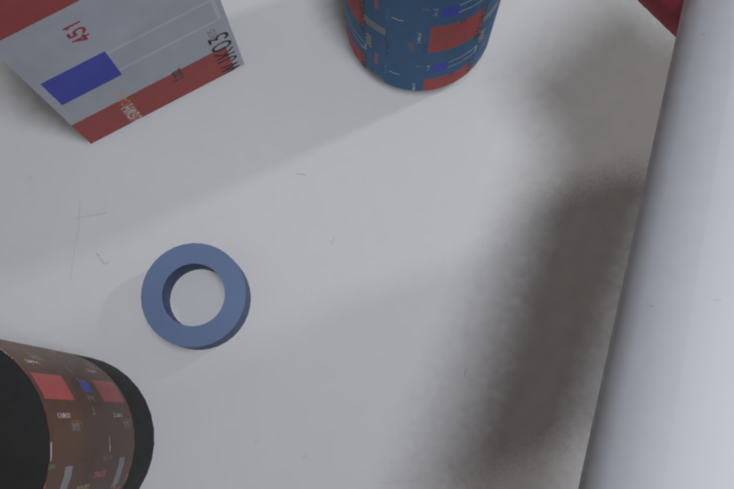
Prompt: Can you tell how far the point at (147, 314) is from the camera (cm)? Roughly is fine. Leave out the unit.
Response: 47

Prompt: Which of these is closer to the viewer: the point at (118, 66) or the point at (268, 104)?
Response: point at (118, 66)

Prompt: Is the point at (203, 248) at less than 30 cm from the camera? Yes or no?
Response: no

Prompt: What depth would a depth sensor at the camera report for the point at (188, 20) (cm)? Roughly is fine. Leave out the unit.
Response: 43

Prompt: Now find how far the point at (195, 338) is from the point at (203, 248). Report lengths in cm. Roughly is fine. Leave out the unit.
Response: 5

